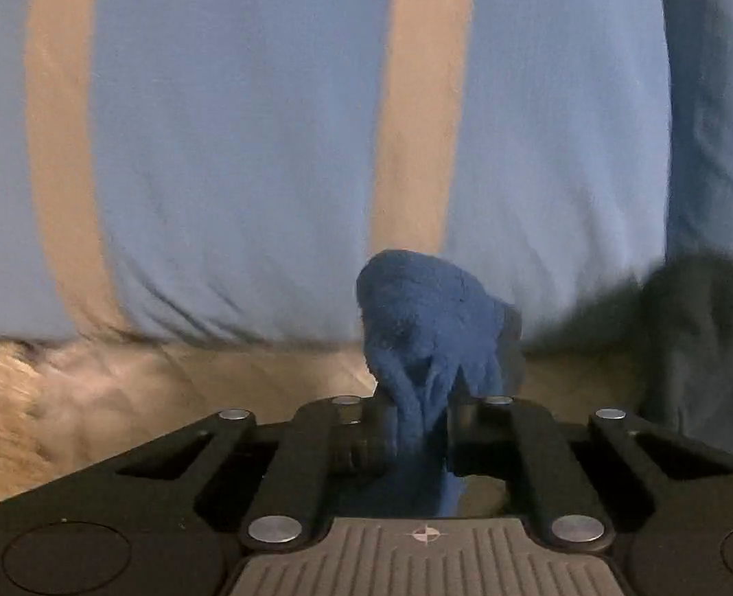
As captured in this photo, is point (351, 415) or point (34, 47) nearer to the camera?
point (351, 415)

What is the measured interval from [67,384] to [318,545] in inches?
12.02

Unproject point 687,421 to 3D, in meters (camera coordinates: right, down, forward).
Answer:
(0.179, 0.074, 0.243)

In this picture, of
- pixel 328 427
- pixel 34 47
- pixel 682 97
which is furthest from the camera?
pixel 682 97

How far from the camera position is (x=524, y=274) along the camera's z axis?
289 millimetres

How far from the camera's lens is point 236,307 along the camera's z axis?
11.70 inches

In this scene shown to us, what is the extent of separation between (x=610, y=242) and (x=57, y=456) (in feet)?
1.189

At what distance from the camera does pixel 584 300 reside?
296 mm

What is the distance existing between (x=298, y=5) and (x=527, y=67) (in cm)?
12.4

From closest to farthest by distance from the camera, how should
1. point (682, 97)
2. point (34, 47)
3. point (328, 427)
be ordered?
point (328, 427), point (34, 47), point (682, 97)

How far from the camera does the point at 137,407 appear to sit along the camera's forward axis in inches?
11.59

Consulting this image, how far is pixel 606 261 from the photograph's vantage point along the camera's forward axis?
286 mm

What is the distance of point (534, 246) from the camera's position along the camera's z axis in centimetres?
28.0

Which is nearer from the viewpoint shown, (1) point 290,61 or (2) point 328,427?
(2) point 328,427

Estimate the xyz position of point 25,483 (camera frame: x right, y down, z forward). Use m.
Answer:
(-0.208, 0.113, 0.243)

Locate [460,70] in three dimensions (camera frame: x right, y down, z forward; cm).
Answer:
(4.6, -11.6, 24.0)

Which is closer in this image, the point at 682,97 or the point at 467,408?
the point at 467,408

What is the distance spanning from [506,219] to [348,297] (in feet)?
0.328

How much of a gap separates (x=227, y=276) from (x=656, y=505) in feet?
0.838

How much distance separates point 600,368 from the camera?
31.6 centimetres

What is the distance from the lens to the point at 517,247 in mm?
280

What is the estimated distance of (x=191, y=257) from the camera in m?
0.272

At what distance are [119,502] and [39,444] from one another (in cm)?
26.6
